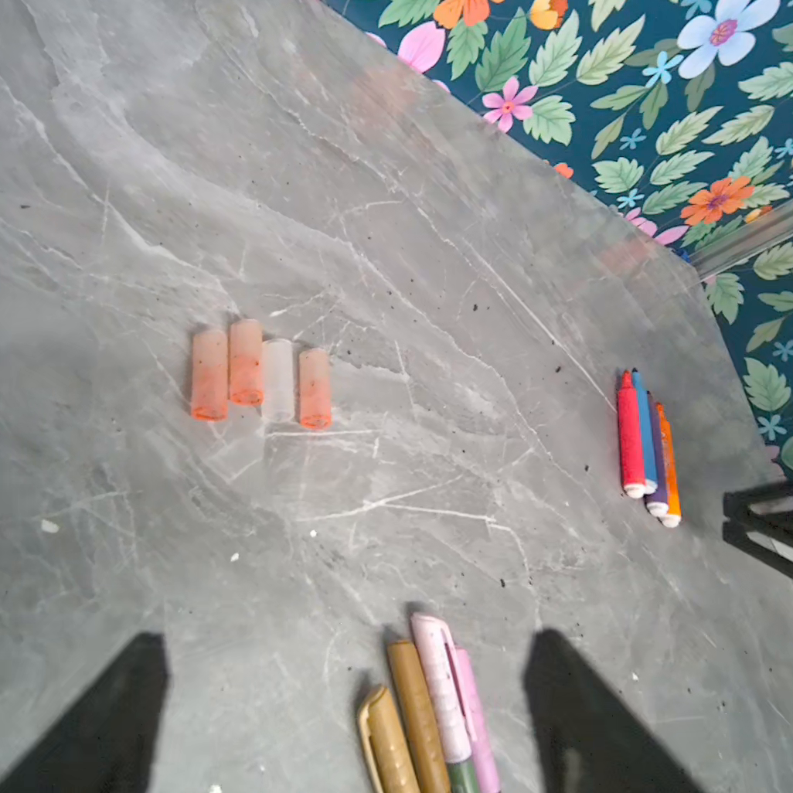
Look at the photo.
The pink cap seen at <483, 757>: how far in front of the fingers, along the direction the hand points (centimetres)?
7.3
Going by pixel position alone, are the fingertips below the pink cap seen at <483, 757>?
no
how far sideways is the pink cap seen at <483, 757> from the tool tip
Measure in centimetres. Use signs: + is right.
6.1
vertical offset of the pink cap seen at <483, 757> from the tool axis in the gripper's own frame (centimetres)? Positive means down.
16.6
